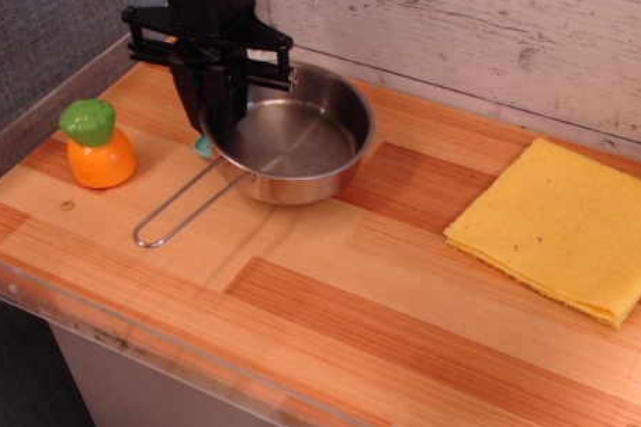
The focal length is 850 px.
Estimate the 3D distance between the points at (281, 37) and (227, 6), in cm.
3.3
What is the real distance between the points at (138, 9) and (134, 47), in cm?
2.1
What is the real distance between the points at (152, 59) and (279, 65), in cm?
7.8
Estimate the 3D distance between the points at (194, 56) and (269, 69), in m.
0.045
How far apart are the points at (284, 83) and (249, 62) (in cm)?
2.4
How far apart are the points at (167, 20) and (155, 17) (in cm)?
0.8
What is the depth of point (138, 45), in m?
0.483
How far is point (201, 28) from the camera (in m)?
0.448
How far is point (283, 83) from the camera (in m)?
0.459
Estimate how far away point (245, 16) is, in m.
0.466
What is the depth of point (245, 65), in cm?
46.3
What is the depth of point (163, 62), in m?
0.483
